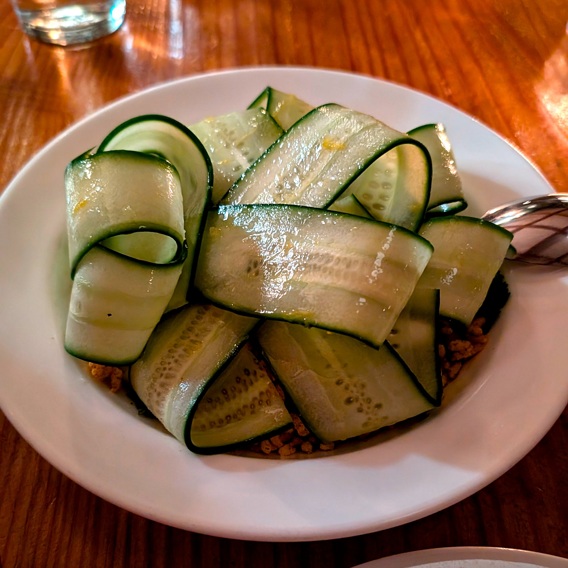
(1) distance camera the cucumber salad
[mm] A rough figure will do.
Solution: 255
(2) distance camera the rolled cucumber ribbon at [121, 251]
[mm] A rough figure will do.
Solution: 271
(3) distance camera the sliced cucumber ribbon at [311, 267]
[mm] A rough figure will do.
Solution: 250
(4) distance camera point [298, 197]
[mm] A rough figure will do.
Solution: 281
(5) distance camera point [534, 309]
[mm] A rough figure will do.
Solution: 277
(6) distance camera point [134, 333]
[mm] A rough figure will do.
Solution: 253
